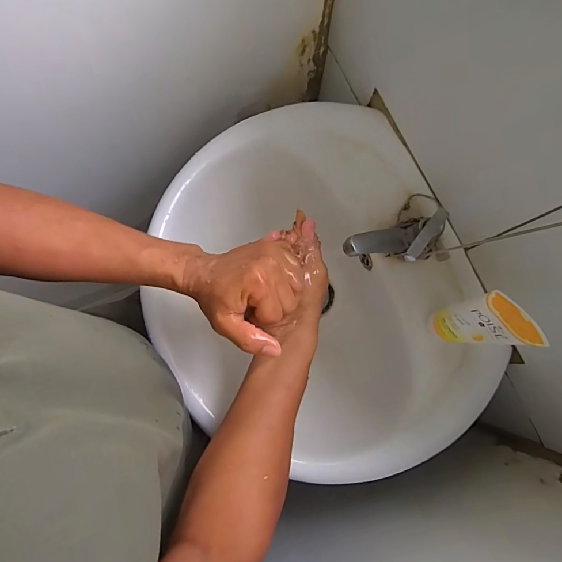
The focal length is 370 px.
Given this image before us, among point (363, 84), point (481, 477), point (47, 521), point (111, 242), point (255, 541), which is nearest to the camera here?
point (47, 521)

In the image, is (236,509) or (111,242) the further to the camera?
(111,242)

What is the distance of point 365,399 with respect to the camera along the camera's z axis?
1.597 ft

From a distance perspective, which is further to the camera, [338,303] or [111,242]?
[338,303]

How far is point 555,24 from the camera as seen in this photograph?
430 millimetres

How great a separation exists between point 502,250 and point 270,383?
1.310 feet

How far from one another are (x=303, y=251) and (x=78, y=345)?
0.224 metres

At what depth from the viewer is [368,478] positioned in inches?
16.56

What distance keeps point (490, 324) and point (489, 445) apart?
27.6cm

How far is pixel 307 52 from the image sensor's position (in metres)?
0.560

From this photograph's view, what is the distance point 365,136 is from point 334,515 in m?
0.514

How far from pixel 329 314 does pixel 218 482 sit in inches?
12.94

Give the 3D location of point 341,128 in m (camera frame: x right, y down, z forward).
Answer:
(0.081, -0.204, 0.492)

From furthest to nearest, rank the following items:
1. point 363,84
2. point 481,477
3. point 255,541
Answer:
point 363,84
point 481,477
point 255,541

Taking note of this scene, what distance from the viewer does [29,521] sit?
16.0 cm

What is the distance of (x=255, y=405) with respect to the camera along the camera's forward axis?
355 millimetres

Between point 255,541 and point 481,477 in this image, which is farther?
point 481,477

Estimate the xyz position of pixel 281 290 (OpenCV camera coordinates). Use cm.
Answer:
(0.1, 0.9, 33.0)

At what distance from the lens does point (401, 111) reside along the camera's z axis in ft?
1.975

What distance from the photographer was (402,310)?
1.715ft

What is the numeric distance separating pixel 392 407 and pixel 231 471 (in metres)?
0.229

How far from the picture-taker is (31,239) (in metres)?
0.309

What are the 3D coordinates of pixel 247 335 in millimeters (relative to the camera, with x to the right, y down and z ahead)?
(-28, 46, 305)
